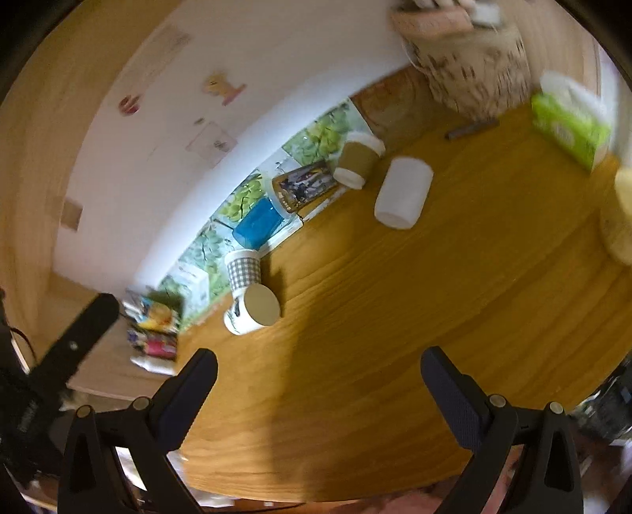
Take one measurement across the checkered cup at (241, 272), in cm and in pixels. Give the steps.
Physical size ≈ 5.9 cm
Edges: (228, 276), (260, 268)
Size in the image = √((260 − 228)² + (276 − 268)²) = 33 px
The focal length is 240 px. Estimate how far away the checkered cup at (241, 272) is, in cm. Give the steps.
Depth = focal length × physical size ÷ size in the image = 240 × 5.9 ÷ 33 = 42.9 cm
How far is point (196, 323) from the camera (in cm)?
56.2
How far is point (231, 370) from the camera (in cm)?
43.0
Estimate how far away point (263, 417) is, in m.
0.350
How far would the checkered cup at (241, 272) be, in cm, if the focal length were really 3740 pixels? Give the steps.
Depth = focal length × physical size ÷ size in the image = 3740 × 5.9 ÷ 33 = 668.7 cm
